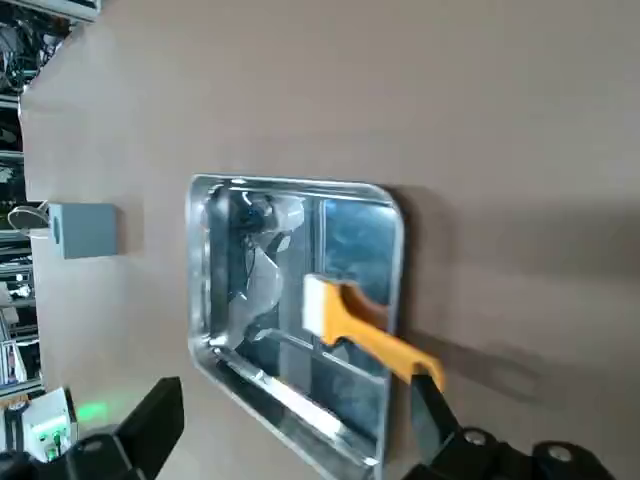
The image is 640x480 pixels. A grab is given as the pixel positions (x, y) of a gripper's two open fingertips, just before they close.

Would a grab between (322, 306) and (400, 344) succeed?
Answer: No

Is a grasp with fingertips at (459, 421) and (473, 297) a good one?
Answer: No

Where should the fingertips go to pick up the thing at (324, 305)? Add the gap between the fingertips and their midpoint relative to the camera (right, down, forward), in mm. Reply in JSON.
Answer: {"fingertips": [[366, 364], [368, 287]], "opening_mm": 52, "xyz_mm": [30, 56, 254]}

